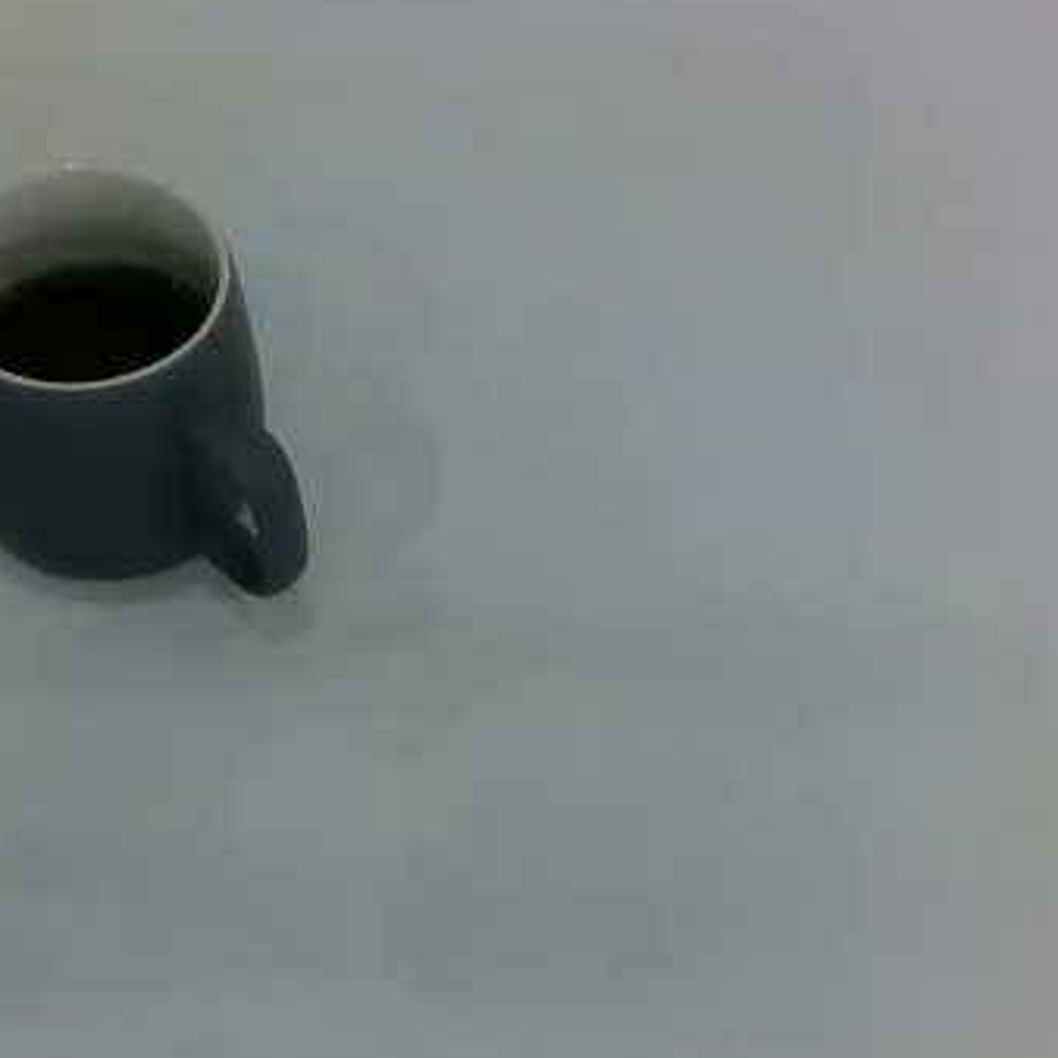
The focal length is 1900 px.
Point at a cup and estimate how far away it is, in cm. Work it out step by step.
Location: (142, 471)
Opposite edges: (37, 179), (149, 574)
Size in pixels = sqrt((149 - 37)^2 + (574 - 179)^2) = 411 px
Physical size ≈ 11.7 cm
Depth = focal length * physical size / size in pixels = 1900 * 11.7 / 411 = 54.1 cm
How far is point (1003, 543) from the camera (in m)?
0.573
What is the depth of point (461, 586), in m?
0.565
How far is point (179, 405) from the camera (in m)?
0.505
